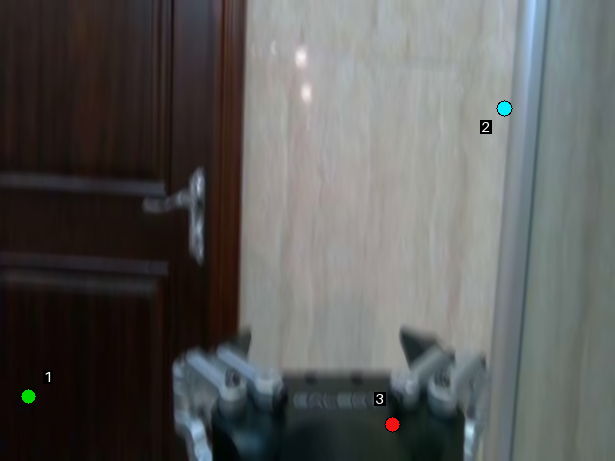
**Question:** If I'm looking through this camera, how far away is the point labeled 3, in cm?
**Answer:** ~12 cm.

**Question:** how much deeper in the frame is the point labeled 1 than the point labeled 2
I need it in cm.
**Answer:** ~14 cm.

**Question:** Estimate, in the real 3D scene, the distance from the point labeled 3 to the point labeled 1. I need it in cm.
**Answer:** ~98 cm.

